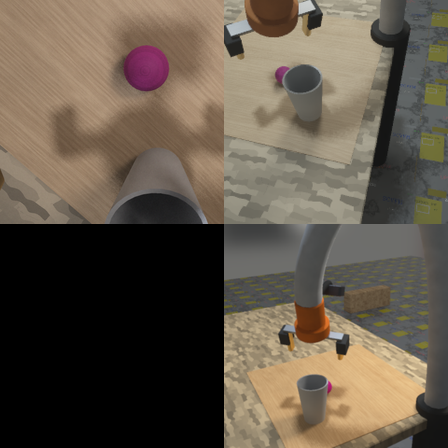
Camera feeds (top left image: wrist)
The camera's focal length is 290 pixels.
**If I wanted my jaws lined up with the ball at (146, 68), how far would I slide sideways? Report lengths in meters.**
right by 0.014 m

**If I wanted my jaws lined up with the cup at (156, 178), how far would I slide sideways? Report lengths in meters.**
right by 0.019 m

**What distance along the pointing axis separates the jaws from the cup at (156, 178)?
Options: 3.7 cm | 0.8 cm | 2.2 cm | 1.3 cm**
3.7 cm

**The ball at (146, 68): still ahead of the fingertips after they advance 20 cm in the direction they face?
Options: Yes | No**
No

